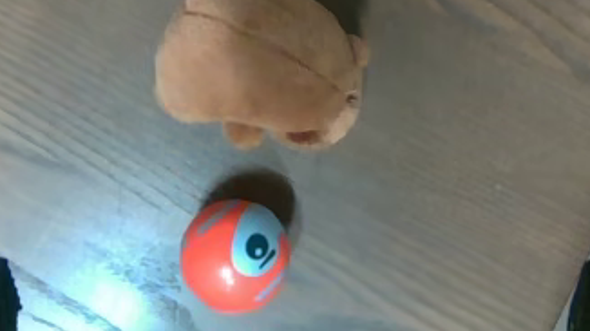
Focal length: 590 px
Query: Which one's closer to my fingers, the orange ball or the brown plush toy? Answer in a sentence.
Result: The brown plush toy — that one's closer.
